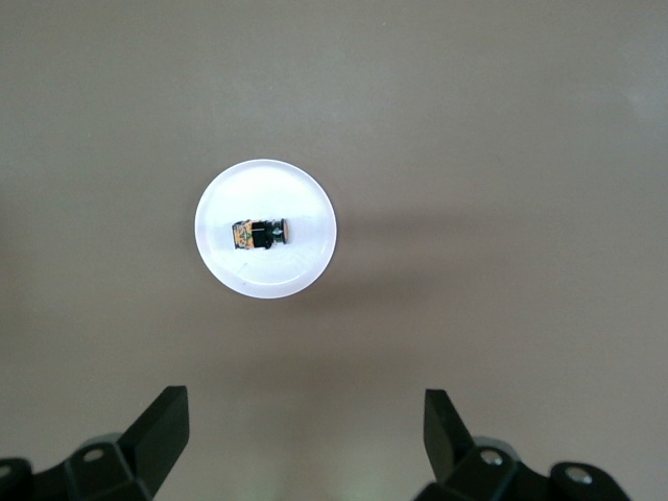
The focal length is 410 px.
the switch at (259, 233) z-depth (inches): 20
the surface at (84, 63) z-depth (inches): 20
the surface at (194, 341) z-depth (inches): 23
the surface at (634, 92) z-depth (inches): 21
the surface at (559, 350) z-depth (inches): 23
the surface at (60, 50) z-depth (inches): 19
